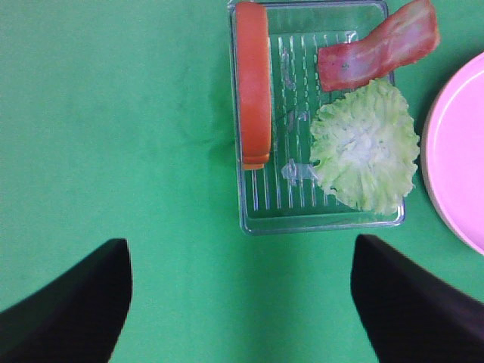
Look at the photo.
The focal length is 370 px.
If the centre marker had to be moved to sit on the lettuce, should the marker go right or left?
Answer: right
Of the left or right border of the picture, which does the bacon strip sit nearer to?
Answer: right
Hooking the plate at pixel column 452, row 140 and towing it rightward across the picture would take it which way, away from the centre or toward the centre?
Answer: away from the centre
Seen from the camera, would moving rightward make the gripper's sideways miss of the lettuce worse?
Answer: no
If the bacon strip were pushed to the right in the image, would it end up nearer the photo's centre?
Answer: no
